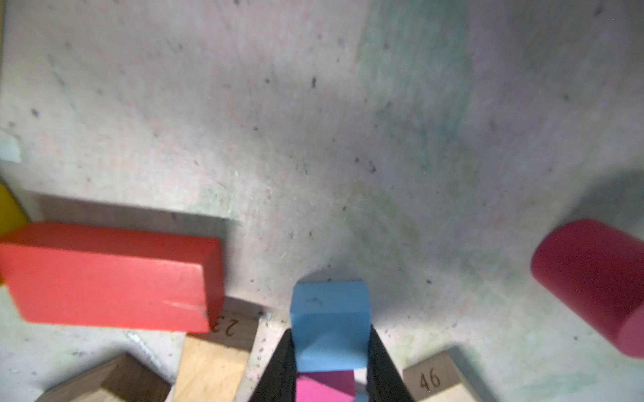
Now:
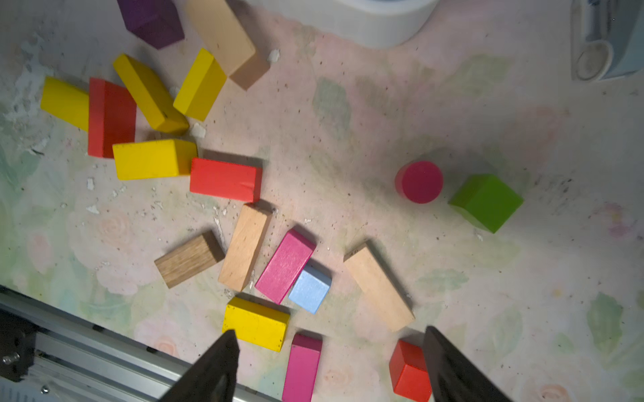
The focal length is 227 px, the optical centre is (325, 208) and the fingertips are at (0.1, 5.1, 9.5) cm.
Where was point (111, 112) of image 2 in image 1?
out of view
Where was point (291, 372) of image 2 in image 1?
out of view
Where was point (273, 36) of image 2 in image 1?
out of view
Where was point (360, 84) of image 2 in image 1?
out of view
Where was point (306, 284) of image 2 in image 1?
out of view
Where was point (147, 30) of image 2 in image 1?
out of view
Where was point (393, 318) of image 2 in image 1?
out of view
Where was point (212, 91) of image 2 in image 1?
out of view
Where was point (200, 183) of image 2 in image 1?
[46, 304]
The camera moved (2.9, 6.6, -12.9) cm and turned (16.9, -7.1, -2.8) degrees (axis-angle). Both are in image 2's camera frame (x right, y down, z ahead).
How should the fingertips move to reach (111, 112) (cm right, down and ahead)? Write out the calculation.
Match in image 1: out of view, so can't triangulate
Estimated depth ≈ 19.3 cm
Right of the camera ≈ -18.3 cm
Down from the camera ≈ -7.7 cm
From the fingertips = (right, down, depth) - fingertips = (-18.3, -7.7, 19.3) - (0.1, 5.1, 9.5) = (-18.4, -12.8, 9.8) cm
Between the fingers? no
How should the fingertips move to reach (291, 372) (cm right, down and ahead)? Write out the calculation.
Match in image 1: out of view, so can't triangulate
Estimated depth ≈ 21.4 cm
Right of the camera ≈ -3.2 cm
Down from the camera ≈ 14.5 cm
From the fingertips = (right, down, depth) - fingertips = (-3.2, 14.5, 21.4) - (0.1, 5.1, 9.5) = (-3.3, 9.4, 11.9) cm
Between the fingers? no
